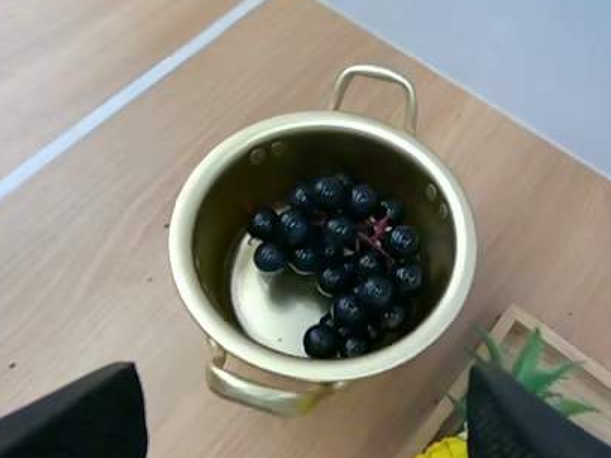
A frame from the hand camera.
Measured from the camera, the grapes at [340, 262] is 35.5 cm away.
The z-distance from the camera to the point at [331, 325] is 33.6 cm.
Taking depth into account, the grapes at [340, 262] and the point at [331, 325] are 4.0 cm apart.
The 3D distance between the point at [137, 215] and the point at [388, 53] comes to 23.8 cm.
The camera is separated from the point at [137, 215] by 40.9 cm.
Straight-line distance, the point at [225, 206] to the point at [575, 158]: 26.6 cm.
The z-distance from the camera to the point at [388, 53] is 48.1 cm.
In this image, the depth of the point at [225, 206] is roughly 35.8 cm.
